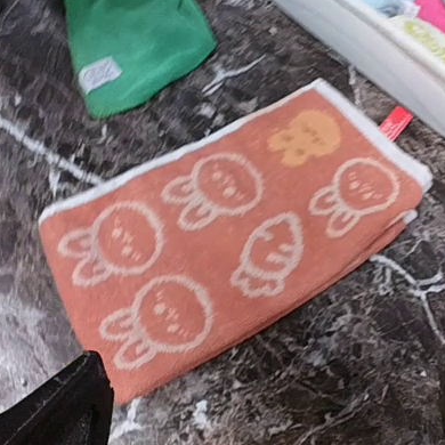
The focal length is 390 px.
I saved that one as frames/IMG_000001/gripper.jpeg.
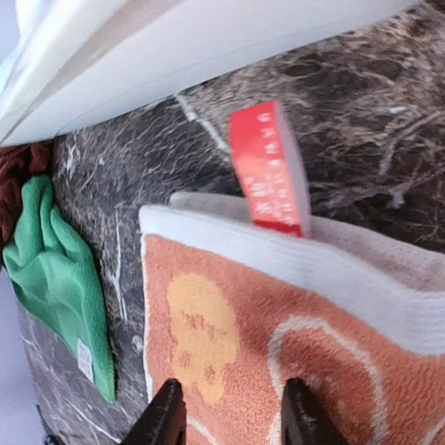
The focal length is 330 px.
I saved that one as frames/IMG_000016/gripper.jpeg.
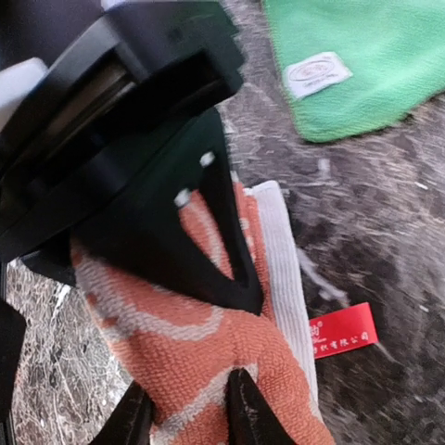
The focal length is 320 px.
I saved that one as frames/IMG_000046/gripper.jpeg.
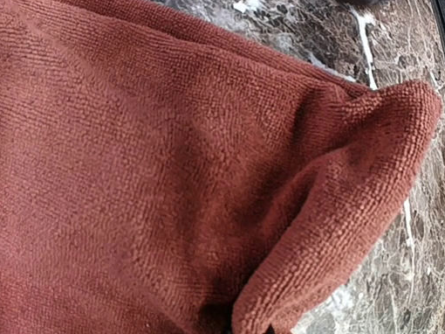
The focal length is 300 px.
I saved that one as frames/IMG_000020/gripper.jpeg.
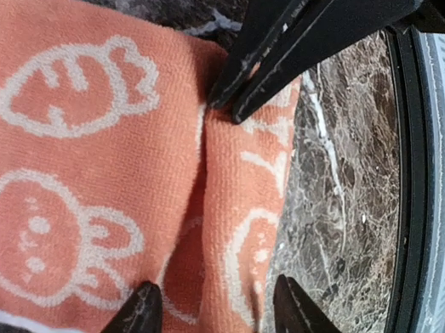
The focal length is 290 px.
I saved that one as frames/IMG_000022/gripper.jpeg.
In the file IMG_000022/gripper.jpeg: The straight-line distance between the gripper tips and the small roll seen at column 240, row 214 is 3 centimetres.
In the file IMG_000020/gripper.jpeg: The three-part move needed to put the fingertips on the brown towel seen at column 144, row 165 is 3 centimetres left, 5 centimetres up and 2 centimetres forward.
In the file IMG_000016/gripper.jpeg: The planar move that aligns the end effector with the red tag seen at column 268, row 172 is 1 centimetre right and 6 centimetres up.
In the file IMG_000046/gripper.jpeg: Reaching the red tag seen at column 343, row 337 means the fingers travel 5 centimetres right, 1 centimetre up and 1 centimetre forward.
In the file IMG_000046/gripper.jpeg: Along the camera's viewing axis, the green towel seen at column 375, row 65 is 13 centimetres out.
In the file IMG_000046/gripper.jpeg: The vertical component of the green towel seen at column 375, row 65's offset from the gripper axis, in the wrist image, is 10 centimetres up.
